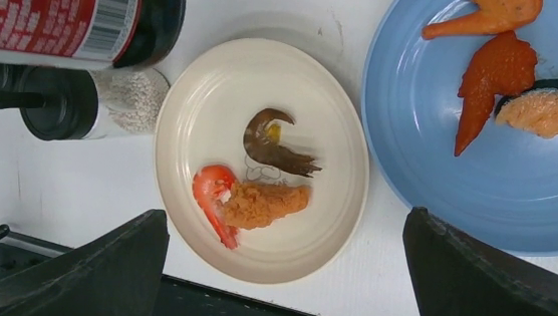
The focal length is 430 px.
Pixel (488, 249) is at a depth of 103 mm.
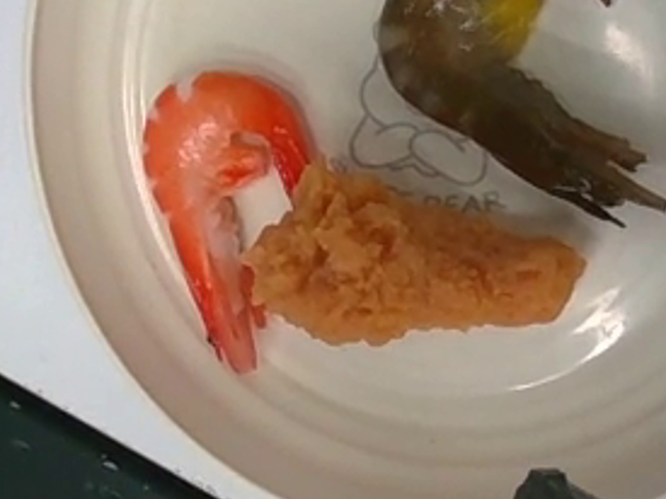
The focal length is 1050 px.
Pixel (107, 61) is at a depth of 274 mm.
